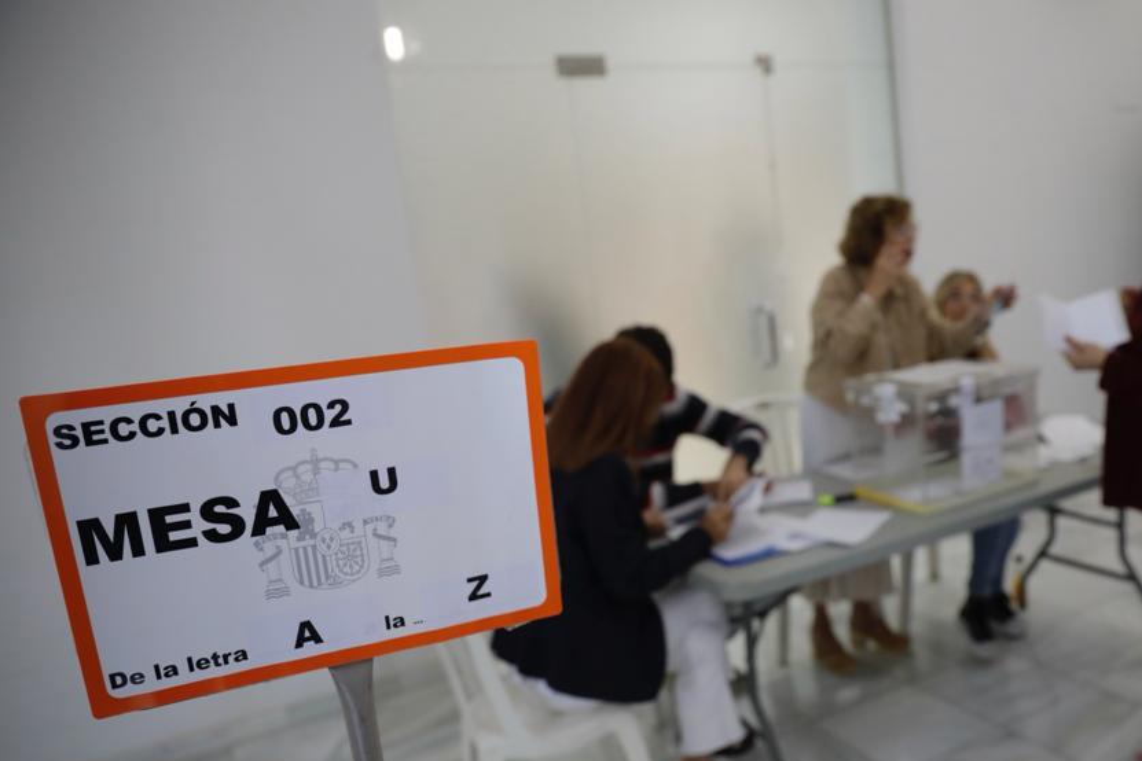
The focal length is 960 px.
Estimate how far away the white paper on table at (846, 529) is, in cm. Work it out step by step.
Endpoints: (792, 517), (887, 521)
True size ≈ 24.5 cm
Size in pixels = sqrt((887 - 792)^2 + (521 - 517)^2) = 95 px
Distance from the camera = focal length * true size / size in pixels = 960 * 24.5 / 95 = 247.6 cm
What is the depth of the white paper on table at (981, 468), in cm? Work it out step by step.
Endpoints: (959, 463), (1003, 463)
True size ≈ 12.2 cm
Size in pixels = 1003 - 959 = 44 px
Distance from the camera = focal length * true size / size in pixels = 960 * 12.2 / 44 = 266.2 cm
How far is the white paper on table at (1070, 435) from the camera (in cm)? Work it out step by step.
Endpoints: (1038, 435), (1103, 435)
True size ≈ 20.9 cm
Size in pixels = 1103 - 1038 = 65 px
Distance from the camera = focal length * true size / size in pixels = 960 * 20.9 / 65 = 308.7 cm
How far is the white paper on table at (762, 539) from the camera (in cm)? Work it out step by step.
Endpoints: (713, 558), (809, 536)
True size ≈ 24.8 cm
Size in pixels = sqrt((809 - 713)^2 + (558 - 536)^2) = 98 px
Distance from the camera = focal length * true size / size in pixels = 960 * 24.8 / 98 = 242.9 cm
